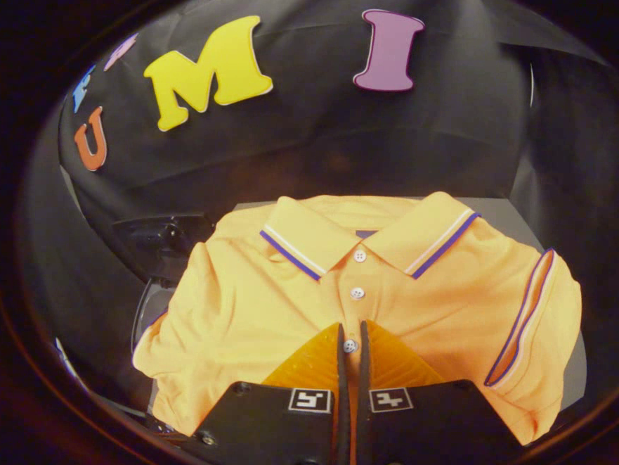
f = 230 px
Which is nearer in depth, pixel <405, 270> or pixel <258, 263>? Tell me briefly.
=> Of pixel <405, 270> and pixel <258, 263>, the camera is closer to pixel <405, 270>.
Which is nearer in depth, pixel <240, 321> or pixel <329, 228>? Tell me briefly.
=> Of pixel <240, 321> and pixel <329, 228>, the camera is closer to pixel <240, 321>.
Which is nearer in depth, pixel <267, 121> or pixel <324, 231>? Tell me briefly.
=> Of pixel <267, 121> and pixel <324, 231>, the camera is closer to pixel <324, 231>.
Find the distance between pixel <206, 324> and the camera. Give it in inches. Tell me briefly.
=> Pixel <206, 324> is at a depth of 6.0 inches.
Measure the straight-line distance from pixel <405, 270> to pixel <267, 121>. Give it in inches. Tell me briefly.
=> Pixel <405, 270> and pixel <267, 121> are 20.9 inches apart.
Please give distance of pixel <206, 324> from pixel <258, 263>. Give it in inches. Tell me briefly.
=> The real-world distance between pixel <206, 324> and pixel <258, 263> is approximately 3.0 inches.
